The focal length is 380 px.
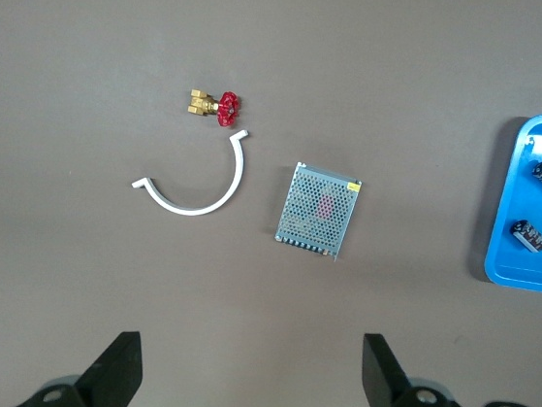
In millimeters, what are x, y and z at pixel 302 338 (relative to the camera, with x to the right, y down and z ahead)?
(53, 232, 640)

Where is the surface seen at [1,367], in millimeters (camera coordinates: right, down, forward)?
(-490, 298, 677)

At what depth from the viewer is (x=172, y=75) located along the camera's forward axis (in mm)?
588

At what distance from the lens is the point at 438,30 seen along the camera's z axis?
0.557 meters

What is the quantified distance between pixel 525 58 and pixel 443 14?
140mm

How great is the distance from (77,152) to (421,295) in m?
0.613

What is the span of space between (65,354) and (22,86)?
46.0cm

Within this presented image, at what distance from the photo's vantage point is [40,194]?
62.6cm

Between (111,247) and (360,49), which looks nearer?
(360,49)

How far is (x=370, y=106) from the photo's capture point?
1.897 feet

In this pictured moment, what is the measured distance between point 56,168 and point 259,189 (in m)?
0.335

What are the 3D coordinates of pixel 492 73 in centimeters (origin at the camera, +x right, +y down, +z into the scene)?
(33.3, -19.6, 56.2)

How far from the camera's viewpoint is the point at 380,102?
576mm

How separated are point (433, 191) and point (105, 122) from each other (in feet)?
1.755

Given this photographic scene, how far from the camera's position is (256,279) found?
62.8 cm

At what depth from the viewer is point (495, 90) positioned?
0.565 meters

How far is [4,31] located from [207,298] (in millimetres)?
529

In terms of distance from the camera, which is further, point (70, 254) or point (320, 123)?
point (70, 254)

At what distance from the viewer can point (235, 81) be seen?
1.916ft

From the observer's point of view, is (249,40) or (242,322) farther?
(242,322)

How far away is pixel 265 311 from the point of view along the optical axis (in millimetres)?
636
